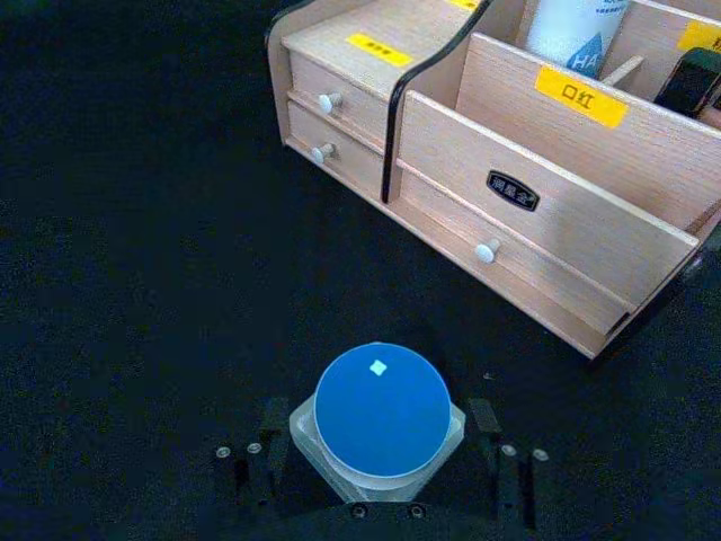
width of the round blue lid in scene: 52mm
the round blue lid range from camera: 173mm
the bottle at [571, 33] camera distance: 232mm
